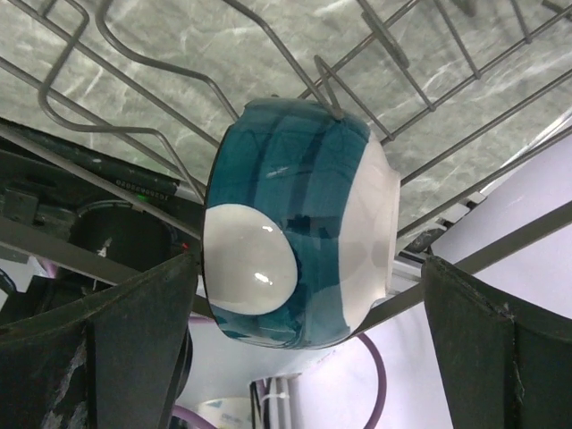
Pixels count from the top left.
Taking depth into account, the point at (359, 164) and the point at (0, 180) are 9.0 inches apart.
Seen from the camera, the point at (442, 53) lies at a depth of 8.6 inches.
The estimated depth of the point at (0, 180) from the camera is 9.9 inches.
